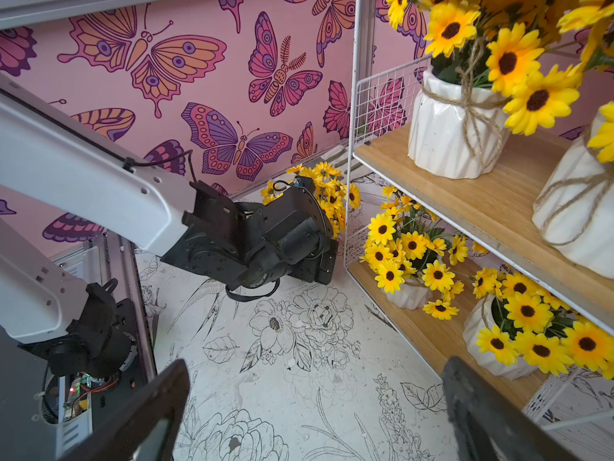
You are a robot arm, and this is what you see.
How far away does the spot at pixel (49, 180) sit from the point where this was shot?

Approx. 7.6 in.

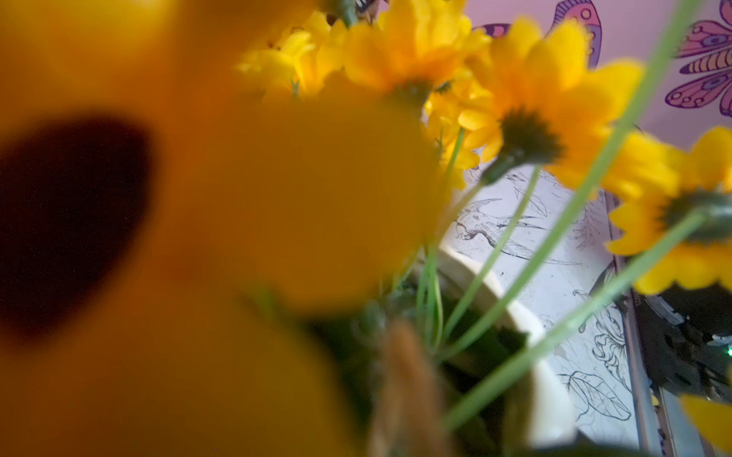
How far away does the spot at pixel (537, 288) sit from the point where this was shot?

Approx. 10.1 in.

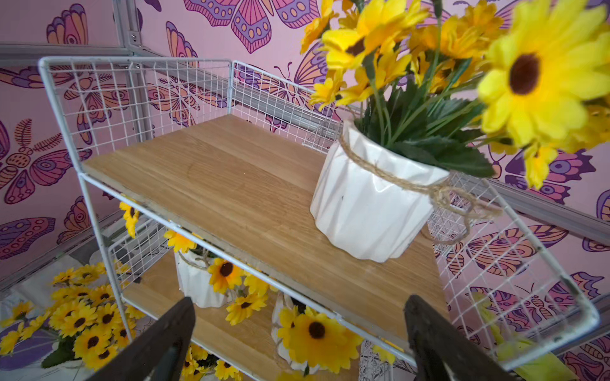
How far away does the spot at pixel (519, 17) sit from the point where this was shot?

Approx. 2.5 in.

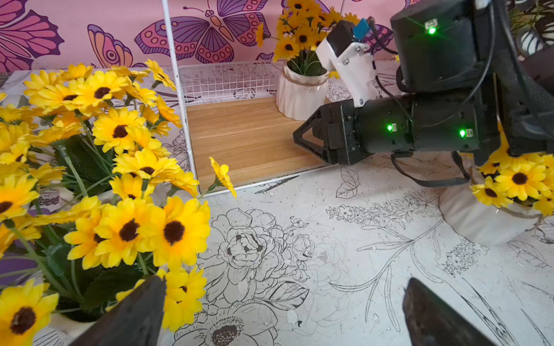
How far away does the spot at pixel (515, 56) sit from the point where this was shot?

Approx. 5.9 in.

